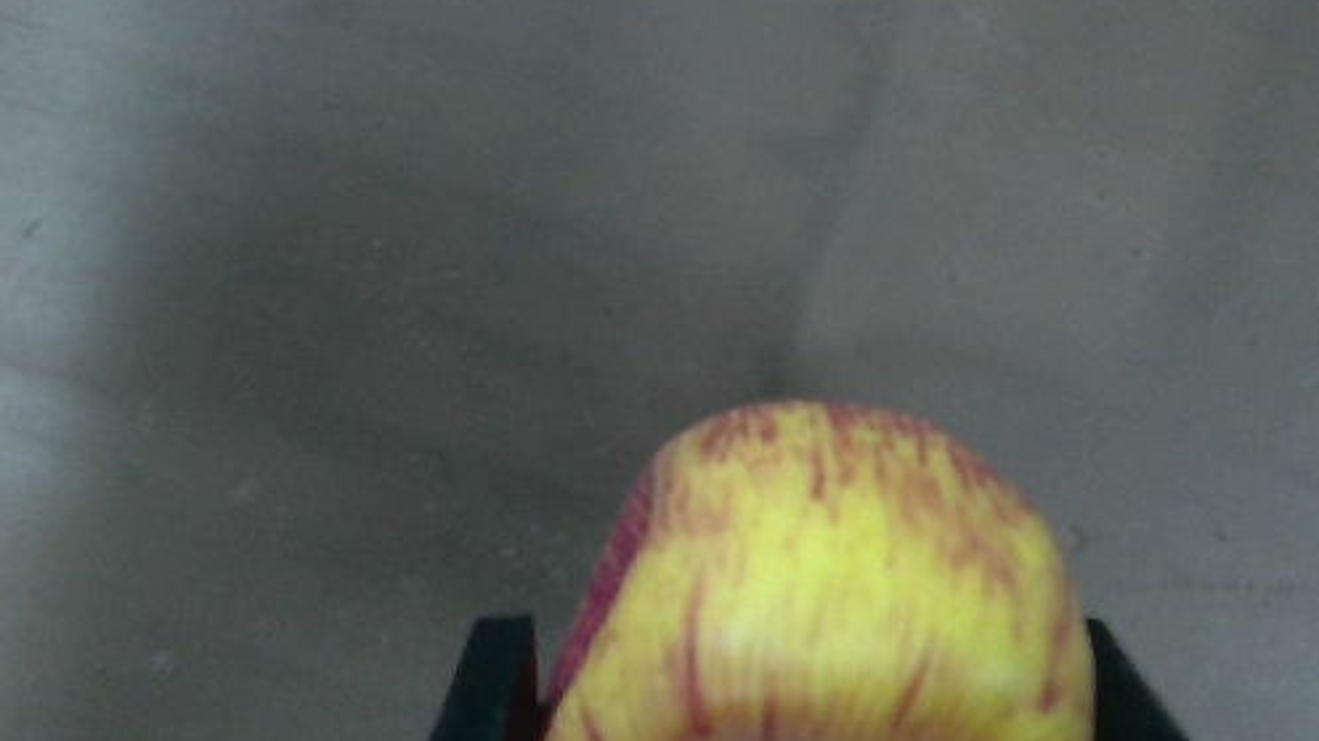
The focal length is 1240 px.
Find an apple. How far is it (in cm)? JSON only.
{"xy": [821, 694], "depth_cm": 11.2}
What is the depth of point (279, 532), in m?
0.18
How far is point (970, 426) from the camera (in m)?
0.18
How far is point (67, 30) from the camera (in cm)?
16.8
